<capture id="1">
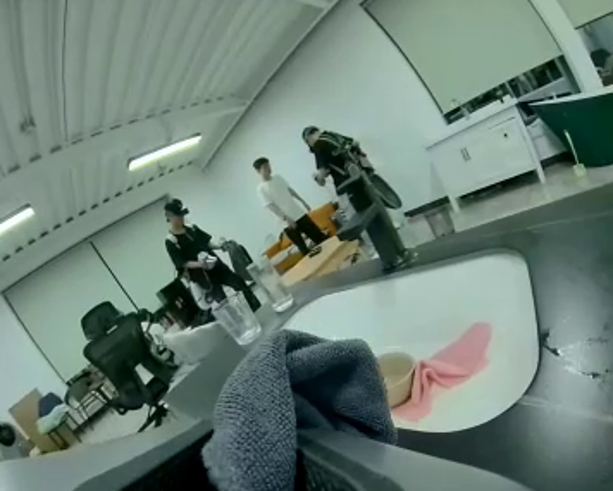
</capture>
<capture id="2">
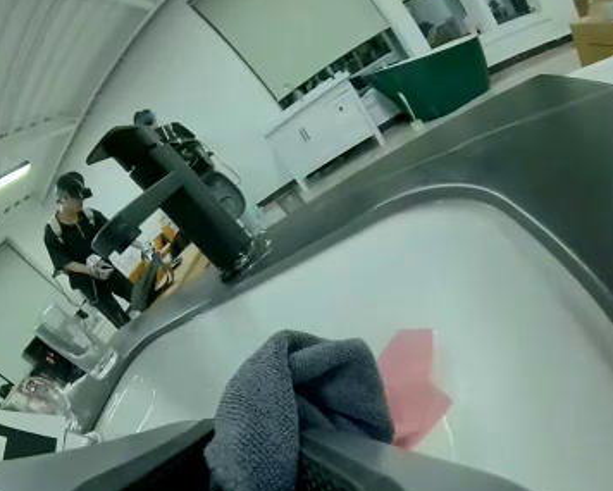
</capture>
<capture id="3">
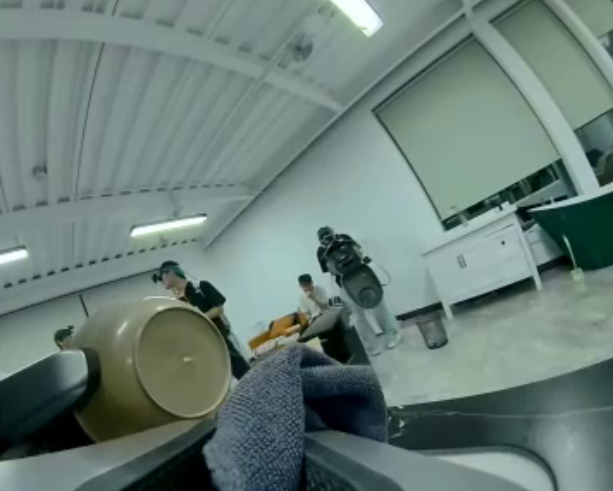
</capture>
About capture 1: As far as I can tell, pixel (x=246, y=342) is 0.53 m from the camera.
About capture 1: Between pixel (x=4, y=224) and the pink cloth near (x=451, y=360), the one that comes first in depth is the pink cloth near (x=451, y=360).
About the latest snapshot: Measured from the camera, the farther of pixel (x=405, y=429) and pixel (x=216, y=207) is pixel (x=216, y=207).
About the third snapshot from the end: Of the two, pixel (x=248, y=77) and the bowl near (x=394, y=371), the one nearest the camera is the bowl near (x=394, y=371).
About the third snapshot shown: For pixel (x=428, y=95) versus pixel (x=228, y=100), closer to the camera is pixel (x=228, y=100).
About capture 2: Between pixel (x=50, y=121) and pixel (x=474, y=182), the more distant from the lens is pixel (x=50, y=121).
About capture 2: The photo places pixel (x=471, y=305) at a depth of 0.13 m.
